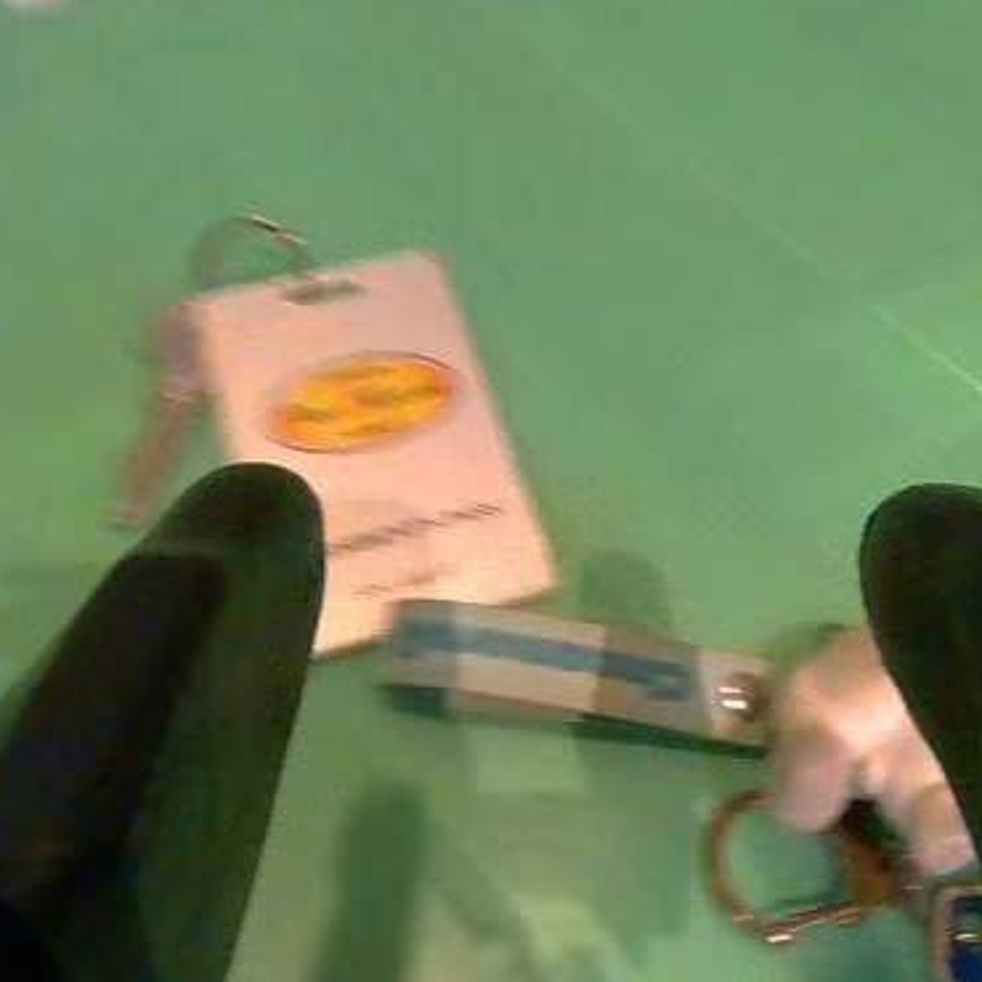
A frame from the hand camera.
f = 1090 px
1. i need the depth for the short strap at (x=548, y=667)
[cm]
17.1 cm
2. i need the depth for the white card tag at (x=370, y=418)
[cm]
20.4 cm
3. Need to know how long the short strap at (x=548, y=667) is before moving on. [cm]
6.1 cm
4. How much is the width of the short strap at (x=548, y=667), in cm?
1.6 cm
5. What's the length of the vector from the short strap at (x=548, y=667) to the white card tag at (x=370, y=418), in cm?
6.1 cm
